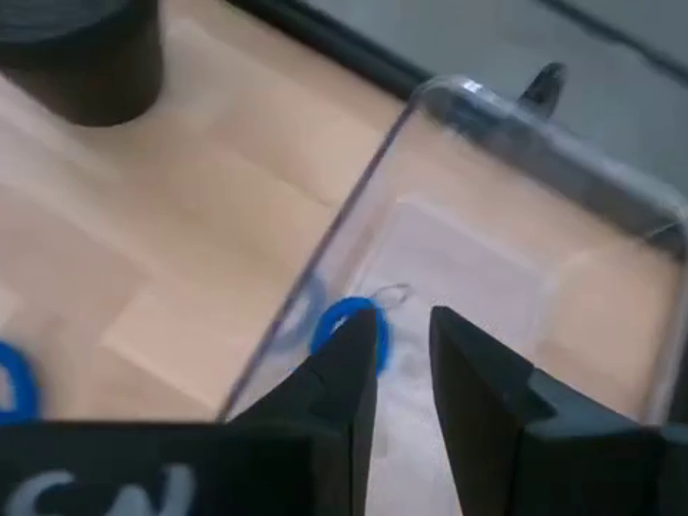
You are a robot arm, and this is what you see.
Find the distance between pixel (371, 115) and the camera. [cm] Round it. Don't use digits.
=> thirty-two centimetres
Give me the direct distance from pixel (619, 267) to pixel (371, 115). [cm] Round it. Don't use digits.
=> twenty centimetres
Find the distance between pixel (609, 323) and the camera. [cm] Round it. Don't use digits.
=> thirty centimetres
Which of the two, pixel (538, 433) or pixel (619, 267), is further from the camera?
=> pixel (619, 267)
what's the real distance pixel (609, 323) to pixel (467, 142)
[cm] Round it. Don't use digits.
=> fifteen centimetres
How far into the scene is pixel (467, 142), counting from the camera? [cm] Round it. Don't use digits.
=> thirty-two centimetres
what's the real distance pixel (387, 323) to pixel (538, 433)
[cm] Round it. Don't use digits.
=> twenty-three centimetres
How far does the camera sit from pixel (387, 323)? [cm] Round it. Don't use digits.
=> twenty-eight centimetres
